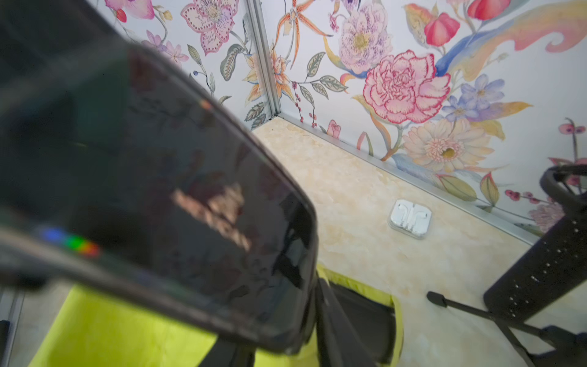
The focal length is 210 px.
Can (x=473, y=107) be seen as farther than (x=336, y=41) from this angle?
No

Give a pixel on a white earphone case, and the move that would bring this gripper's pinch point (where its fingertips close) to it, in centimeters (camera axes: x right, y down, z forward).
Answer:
(410, 219), offset (21.5, 1.9, 26.1)

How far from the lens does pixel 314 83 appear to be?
0.56 meters

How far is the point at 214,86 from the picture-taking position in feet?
2.06

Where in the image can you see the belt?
(212, 215)

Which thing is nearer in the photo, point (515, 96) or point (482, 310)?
point (482, 310)

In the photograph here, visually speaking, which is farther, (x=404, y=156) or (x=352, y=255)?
(x=404, y=156)

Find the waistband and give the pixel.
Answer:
[361, 305]

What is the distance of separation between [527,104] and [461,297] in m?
0.26

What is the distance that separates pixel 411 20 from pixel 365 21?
0.276 ft

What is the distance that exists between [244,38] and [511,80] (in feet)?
2.01

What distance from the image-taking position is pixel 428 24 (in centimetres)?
31.0

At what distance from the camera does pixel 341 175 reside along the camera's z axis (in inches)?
18.74

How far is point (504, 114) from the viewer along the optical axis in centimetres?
29.3

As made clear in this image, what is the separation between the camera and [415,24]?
0.32 metres

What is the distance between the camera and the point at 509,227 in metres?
0.34

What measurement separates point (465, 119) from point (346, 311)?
0.38 metres

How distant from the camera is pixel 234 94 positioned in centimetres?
67.7

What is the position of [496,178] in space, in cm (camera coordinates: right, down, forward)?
(34.8, 0.5, 33.9)

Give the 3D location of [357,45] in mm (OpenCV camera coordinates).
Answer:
(142, -245, 414)
